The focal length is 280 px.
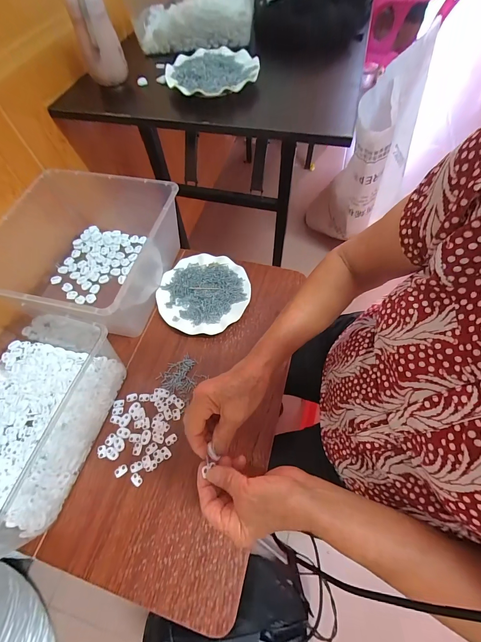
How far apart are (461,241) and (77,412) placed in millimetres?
537

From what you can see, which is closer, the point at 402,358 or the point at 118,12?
the point at 402,358

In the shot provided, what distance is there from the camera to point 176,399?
478 millimetres

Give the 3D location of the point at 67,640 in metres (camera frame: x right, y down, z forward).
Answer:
(-0.456, 0.842, 0.732)

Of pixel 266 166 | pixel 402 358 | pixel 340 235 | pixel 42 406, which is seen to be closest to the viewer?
pixel 402 358

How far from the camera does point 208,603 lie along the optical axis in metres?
0.362

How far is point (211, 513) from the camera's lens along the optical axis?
0.280 m

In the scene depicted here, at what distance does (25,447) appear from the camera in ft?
1.467

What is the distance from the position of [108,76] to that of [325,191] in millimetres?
965

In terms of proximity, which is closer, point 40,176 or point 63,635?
point 40,176

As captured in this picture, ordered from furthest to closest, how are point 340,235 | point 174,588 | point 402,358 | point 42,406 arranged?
point 340,235, point 42,406, point 174,588, point 402,358

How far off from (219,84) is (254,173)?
0.204m

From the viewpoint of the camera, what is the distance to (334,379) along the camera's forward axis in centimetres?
38.6

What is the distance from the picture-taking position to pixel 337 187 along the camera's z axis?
1.248m

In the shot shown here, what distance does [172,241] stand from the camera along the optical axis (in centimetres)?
64.2

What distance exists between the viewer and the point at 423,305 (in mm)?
245

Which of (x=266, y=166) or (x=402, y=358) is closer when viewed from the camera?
(x=402, y=358)

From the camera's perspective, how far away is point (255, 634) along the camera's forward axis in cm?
45.0

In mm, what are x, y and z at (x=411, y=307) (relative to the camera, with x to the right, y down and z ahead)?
(155, -12, 252)

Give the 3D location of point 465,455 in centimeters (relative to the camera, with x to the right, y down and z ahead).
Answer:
(16.8, 10.0, 20.7)

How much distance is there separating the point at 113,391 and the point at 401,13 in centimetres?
181.4

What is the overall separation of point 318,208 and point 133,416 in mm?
1236

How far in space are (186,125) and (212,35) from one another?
34.5 centimetres
